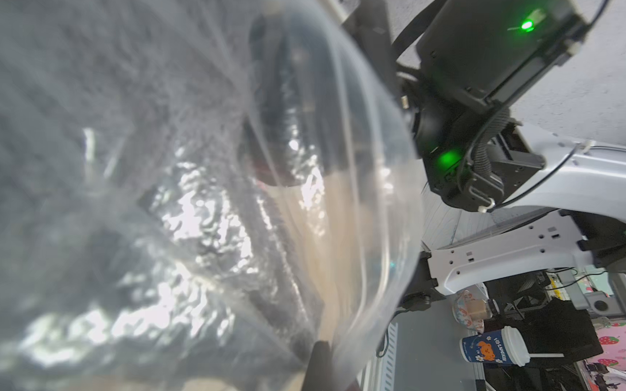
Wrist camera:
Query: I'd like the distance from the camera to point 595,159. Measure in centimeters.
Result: 22.1 centimeters
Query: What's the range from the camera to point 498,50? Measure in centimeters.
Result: 12.5 centimeters
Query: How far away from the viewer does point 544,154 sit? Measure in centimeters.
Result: 20.7 centimeters
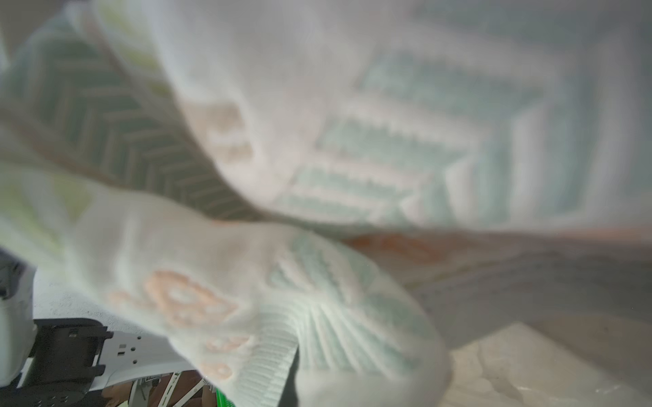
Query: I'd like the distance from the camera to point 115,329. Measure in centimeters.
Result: 33.6 centimeters
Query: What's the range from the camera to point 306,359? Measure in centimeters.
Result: 7.3 centimeters
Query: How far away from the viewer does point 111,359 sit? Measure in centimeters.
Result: 32.8 centimeters
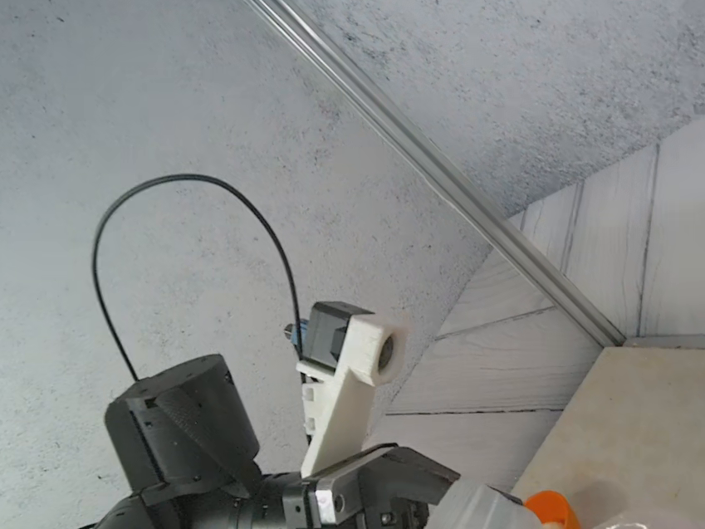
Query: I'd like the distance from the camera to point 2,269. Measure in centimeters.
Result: 69.9 centimeters
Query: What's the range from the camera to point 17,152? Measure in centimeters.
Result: 71.7 centimeters
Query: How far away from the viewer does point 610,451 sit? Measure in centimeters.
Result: 63.5 centimeters
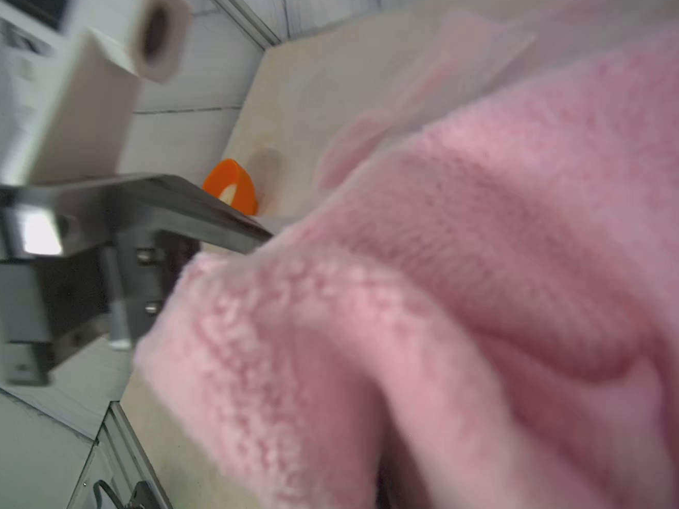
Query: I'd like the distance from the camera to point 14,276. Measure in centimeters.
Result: 11.5 centimeters
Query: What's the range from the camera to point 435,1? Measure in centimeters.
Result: 42.8 centimeters
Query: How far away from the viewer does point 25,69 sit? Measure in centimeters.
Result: 12.4 centimeters
